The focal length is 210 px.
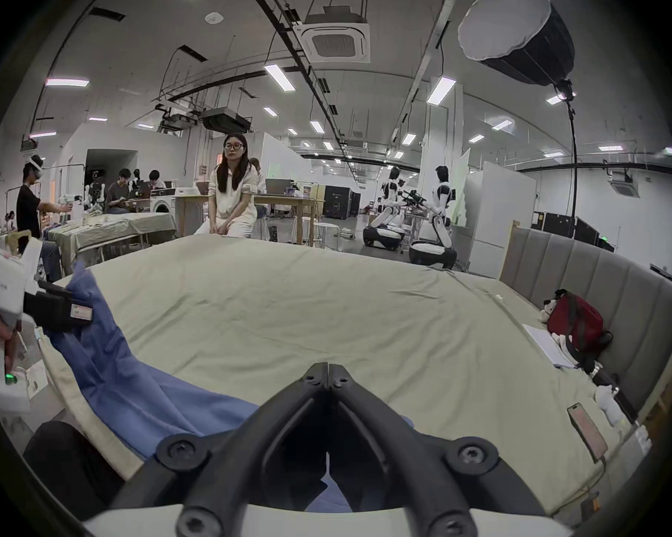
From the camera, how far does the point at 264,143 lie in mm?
5930

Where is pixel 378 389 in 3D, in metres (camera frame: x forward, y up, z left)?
(0.295, -0.193, -0.068)

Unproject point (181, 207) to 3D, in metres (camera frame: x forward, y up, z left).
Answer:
(2.045, 0.758, 1.888)

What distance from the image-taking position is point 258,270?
729mm

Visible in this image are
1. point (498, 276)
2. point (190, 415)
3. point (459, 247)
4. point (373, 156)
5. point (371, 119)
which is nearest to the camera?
point (190, 415)

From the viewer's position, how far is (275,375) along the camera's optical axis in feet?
0.974

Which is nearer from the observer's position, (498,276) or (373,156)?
(498,276)

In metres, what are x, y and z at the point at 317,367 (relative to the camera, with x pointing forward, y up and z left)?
(0.102, -0.052, 0.010)

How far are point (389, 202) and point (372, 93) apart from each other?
484.6 centimetres

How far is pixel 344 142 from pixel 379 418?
8900 mm

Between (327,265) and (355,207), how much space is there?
6994mm

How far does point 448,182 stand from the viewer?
8.580 ft

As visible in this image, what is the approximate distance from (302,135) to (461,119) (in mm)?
5862

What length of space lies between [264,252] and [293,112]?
7.845 metres

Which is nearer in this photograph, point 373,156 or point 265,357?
point 265,357

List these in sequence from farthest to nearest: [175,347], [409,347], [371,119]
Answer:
[371,119] > [409,347] > [175,347]

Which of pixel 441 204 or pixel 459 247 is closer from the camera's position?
pixel 441 204

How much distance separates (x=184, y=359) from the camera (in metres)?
0.275

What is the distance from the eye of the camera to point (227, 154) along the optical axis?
1.323 metres

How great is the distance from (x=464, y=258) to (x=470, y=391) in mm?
3280

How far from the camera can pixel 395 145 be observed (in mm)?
6942

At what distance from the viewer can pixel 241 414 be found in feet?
0.695

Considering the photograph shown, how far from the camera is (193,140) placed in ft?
17.810
